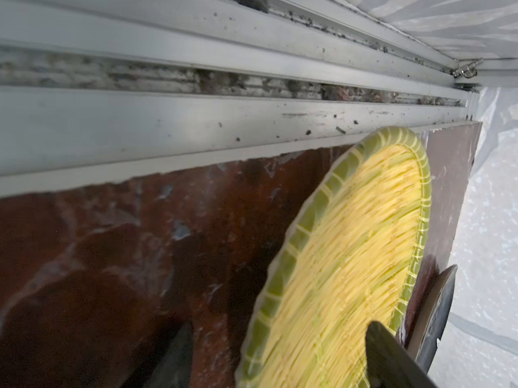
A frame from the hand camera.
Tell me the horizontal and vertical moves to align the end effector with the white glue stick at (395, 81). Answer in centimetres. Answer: I can't find the white glue stick in this picture.
